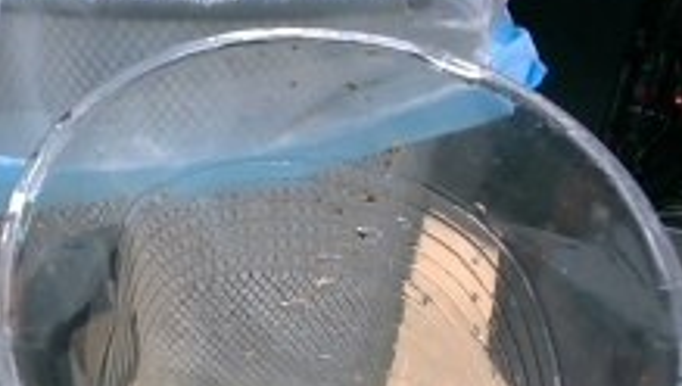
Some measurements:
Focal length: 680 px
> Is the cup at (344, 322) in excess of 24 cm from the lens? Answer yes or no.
No
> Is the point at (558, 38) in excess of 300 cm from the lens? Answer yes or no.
No
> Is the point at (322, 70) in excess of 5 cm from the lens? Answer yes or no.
Yes
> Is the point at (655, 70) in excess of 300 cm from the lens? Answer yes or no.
No
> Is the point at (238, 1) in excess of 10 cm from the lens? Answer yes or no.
Yes
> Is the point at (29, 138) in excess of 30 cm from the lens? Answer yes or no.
No
